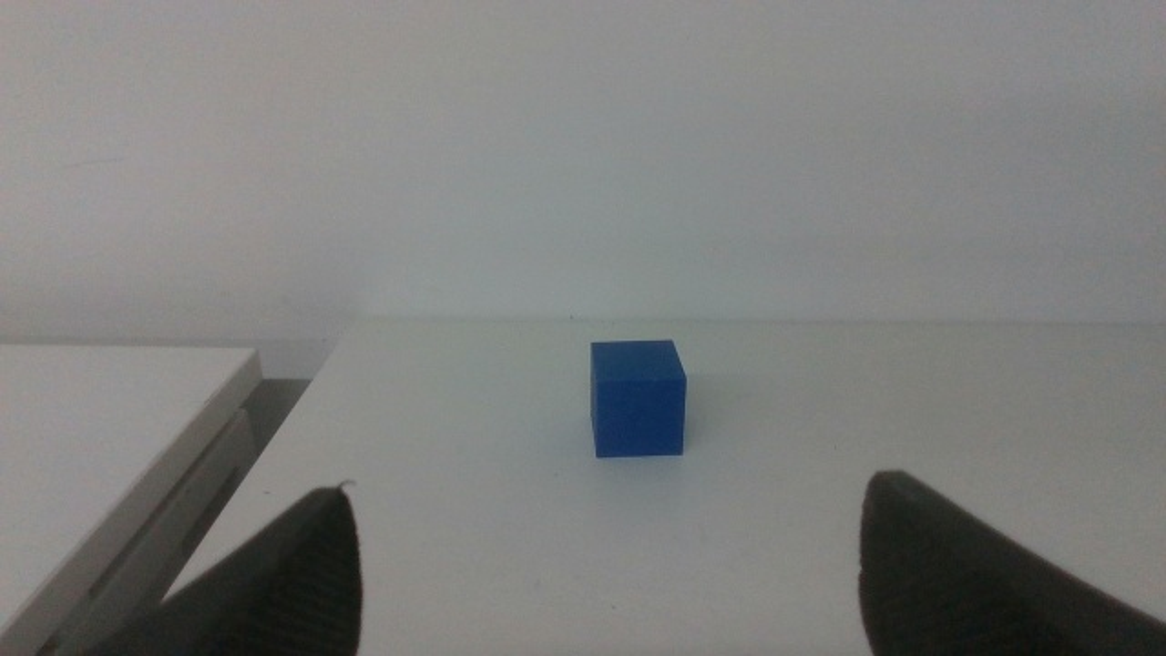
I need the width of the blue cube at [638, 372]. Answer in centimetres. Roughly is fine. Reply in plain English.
Just about 5 centimetres.

